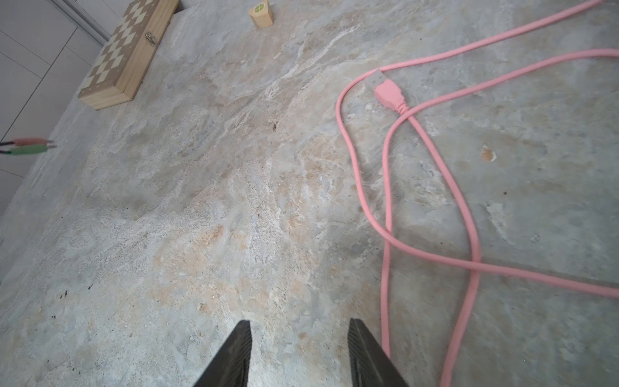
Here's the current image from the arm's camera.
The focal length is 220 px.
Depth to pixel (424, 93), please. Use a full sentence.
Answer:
The z-distance from the camera to pixel (424, 93) is 17.5 cm.
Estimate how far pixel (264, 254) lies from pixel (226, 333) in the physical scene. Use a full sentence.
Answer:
A straight line from pixel (226, 333) to pixel (264, 254) would be 6.3 cm long.
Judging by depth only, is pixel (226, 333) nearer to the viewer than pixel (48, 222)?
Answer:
Yes
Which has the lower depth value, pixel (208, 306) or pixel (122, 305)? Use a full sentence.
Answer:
Pixel (208, 306) and pixel (122, 305) differ in depth, and the closer of them is pixel (208, 306).
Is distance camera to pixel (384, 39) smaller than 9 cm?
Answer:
No
